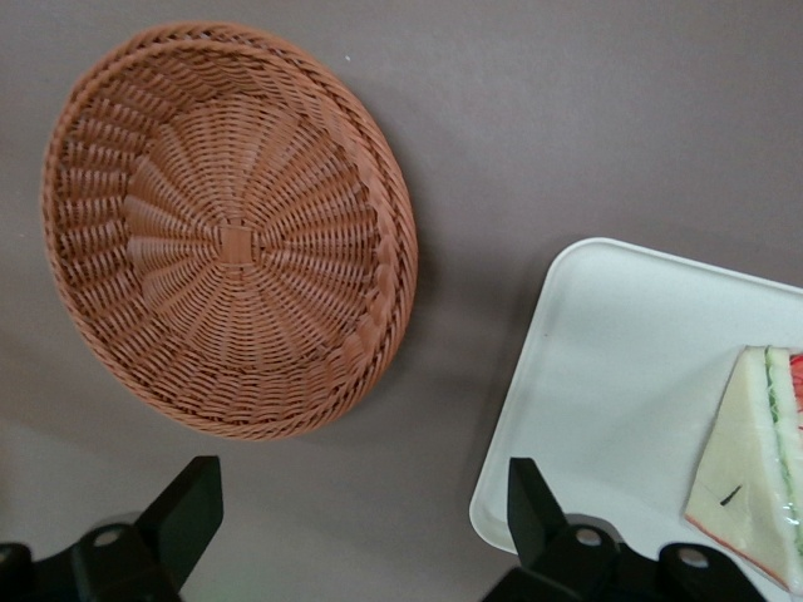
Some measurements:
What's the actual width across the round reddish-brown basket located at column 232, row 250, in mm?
287 millimeters
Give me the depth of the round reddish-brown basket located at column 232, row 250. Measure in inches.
15.0 inches
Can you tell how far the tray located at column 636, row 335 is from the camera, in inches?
13.6 inches
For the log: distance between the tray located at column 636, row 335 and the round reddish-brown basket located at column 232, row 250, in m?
0.310 meters
